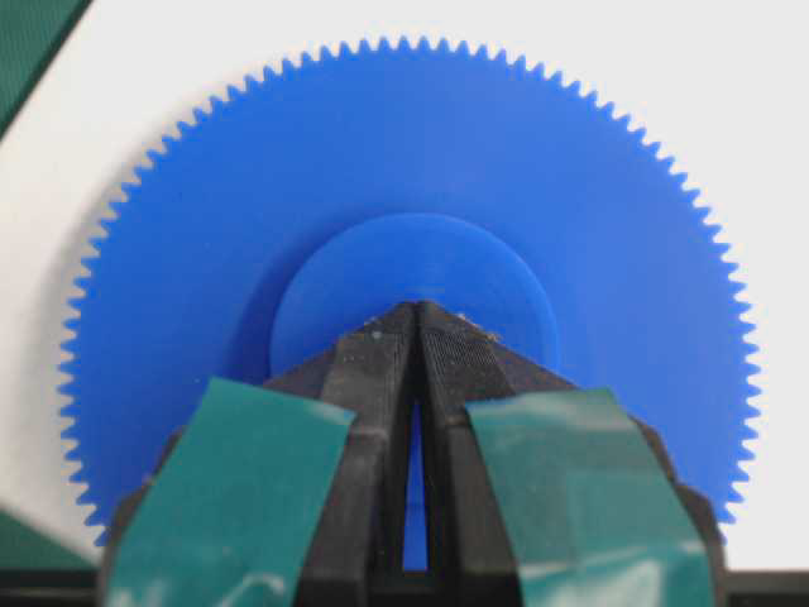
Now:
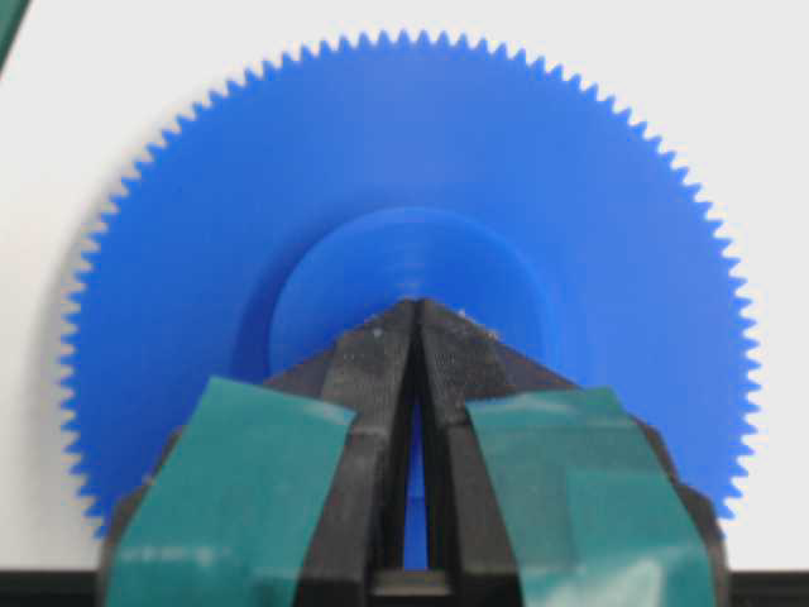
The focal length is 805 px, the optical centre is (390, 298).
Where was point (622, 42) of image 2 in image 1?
out of view
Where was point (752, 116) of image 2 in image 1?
out of view
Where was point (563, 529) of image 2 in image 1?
on the gripper
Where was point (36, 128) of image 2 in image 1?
out of view
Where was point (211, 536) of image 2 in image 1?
on the gripper
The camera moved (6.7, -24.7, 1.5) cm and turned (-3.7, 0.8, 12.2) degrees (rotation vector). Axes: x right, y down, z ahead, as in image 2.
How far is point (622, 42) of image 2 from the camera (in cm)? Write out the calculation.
Same point in image 1: out of view, so can't triangulate
Depth by eye ≈ 15.4 cm
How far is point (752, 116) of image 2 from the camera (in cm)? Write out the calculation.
Same point in image 1: out of view, so can't triangulate
Depth by eye ≈ 15.4 cm
